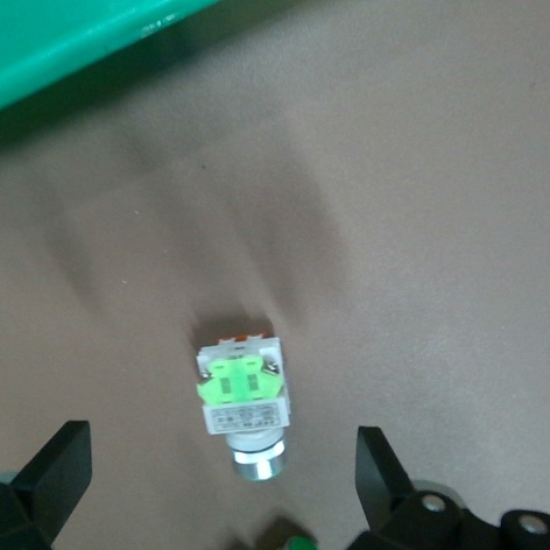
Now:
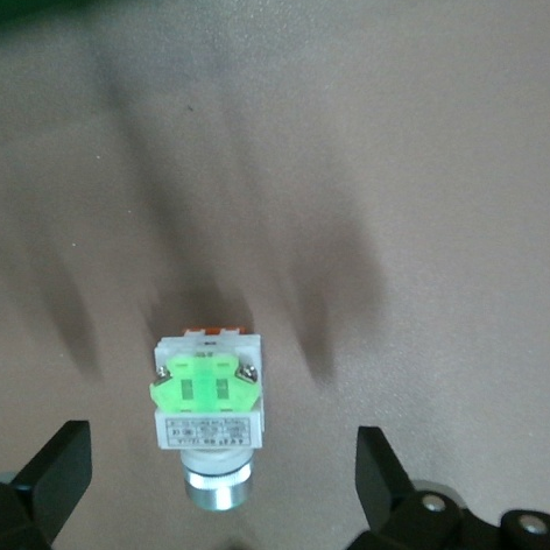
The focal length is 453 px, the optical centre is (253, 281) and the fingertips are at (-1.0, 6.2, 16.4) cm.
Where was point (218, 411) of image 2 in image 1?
[251, 400]
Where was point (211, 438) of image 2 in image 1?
[248, 422]
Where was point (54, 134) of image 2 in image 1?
[100, 199]
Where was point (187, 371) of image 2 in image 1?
[223, 371]
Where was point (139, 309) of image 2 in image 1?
[181, 326]
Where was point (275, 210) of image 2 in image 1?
[279, 237]
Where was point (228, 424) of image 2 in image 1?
[261, 409]
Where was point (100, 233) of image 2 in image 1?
[144, 270]
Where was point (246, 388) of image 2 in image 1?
[271, 379]
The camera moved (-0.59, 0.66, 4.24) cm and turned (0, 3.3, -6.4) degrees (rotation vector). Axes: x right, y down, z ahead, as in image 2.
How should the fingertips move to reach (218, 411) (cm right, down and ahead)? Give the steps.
Same point in image 1: (251, 400)
Lens distortion: small
Without the rotation = (251, 400) rotated by (0, -3.3, 6.4) degrees = (212, 398)
Disparity in y = 398 − 411 = -13 px
Pixels from centre = 398 − 281 = 117 px
Depth = (focal length × move down − pixels from centre × move ahead) / disparity = (453 × 0.66 − 117 × 4.24) / (-13) = (298.98 − 496.08) / (-13) = -197.1 / (-13) = 15.2 cm
Right of the camera = (x − centre x) × depth / focal length = (218 − 253) × 15.2 / 453 = -1.2 cm
Down from the camera = (y − centre y) × depth / focal length = (411 − 281) × 15.2 / 453 = 4.4 cm
Offset = (right, down, depth) − fingertips = (-1.2, 4.4, 15.2) − (-1.0, 6.2, 16.4) = (-0.2, -1.8, -1.2) cm
If I closed now, would that point be between the fingertips? no
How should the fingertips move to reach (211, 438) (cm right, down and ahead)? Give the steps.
Same point in image 1: (248, 422)
Lens distortion: small
Without the rotation = (248, 422) rotated by (0, -3.3, 6.4) degrees = (206, 420)
Disparity in y = 420 − 438 = -18 px
Pixels from centre = 420 − 281 = 139 px
Depth = (focal length × move down − pixels from centre × move ahead) / disparity = (453 × 0.66 − 139 × 4.24) / (-18) = (298.98 − 589.36) / (-18) = -290.38 / (-18) = 16.1 cm
Right of the camera = (x − centre x) × depth / focal length = (211 − 253) × 16.1 / 453 = -1.5 cm
Down from the camera = (y − centre y) × depth / focal length = (438 − 281) × 16.1 / 453 = 5.6 cm
Offset = (right, down, depth) − fingertips = (-1.5, 5.6, 16.1) − (-1.0, 6.2, 16.4) = (-0.5, -0.6, -0.3) cm
If I closed now, would that point be between the fingertips? yes
